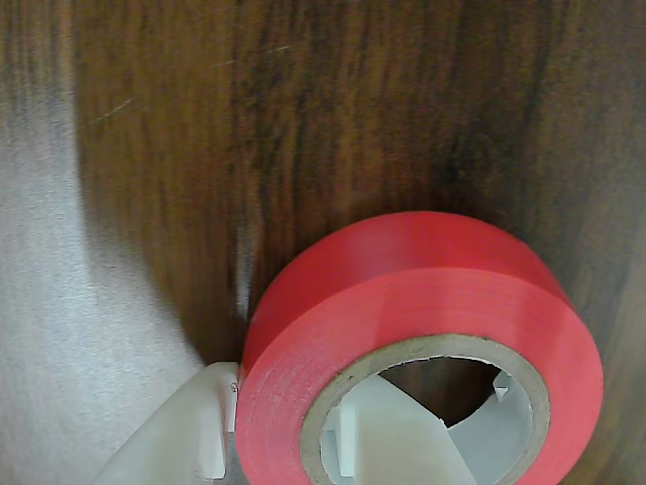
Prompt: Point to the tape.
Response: <404, 292>

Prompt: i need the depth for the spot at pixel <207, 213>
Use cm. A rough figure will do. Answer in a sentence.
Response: The camera is 11 centimetres from the spot at pixel <207, 213>.

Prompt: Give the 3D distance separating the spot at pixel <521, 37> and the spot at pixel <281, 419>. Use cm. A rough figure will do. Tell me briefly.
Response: Straight line: 11 centimetres.

